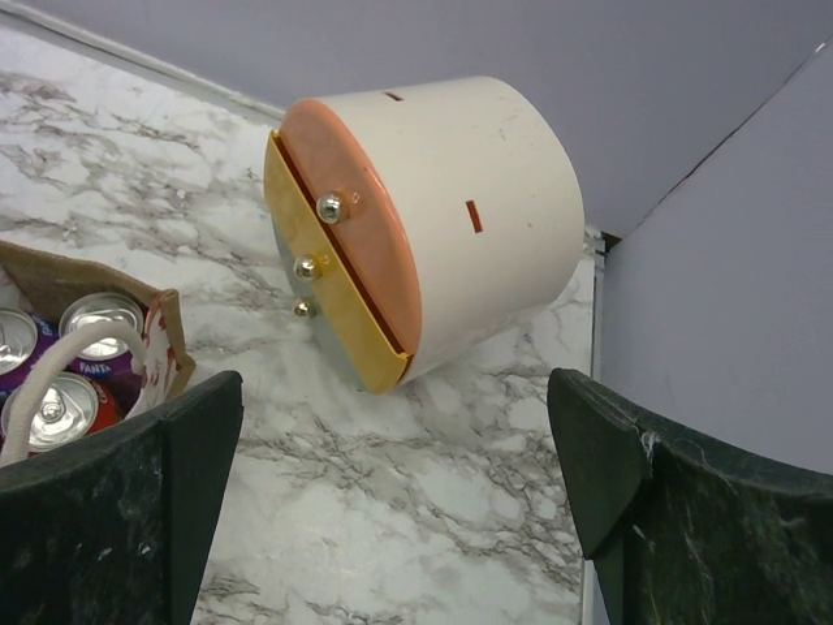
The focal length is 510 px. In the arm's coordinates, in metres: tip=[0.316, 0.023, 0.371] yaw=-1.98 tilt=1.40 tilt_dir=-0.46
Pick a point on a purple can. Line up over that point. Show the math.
Purple can: at (106, 361)
Spot straight below the gripper: (295, 529)
Error right in the picture ≈ -0.151 m
Error up in the picture ≈ 0.094 m
Picture right, in the arm's axes = (cos(yaw), sin(yaw)) = (cos(-1.98), sin(-1.98)) = (-0.398, -0.917)
Picture up, in the arm's axes = (-sin(yaw), cos(yaw)) = (0.917, -0.398)
Move = error right * picture right + error up * picture up = -0.151 * (-0.398, -0.917) + 0.094 * (0.917, -0.398) = (0.146, 0.101) m
Target = tip + move = (0.316, 0.023) + (0.146, 0.101) = (0.462, 0.124) m
Length of the move = sqrt(0.146^2 + 0.101^2) = 0.178 m
Already lined up (within 0.02 m)? 0.178 >= 0.02, so no
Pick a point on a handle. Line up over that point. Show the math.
Handle: at (80, 339)
Spot straight below the gripper: (295, 529)
Error right in the picture ≈ -0.124 m
Error up in the picture ≈ 0.051 m
Picture right, in the arm's axes = (cos(yaw), sin(yaw)) = (cos(-1.98), sin(-1.98)) = (-0.398, -0.917)
Picture up, in the arm's axes = (-sin(yaw), cos(yaw)) = (0.917, -0.398)
Move = error right * picture right + error up * picture up = -0.124 * (-0.398, -0.917) + 0.051 * (0.917, -0.398) = (0.096, 0.093) m
Target = tip + move = (0.316, 0.023) + (0.096, 0.093) = (0.412, 0.116) m
Length of the move = sqrt(0.096^2 + 0.093^2) = 0.134 m
Already lined up (within 0.02 m)? 0.134 >= 0.02, so no
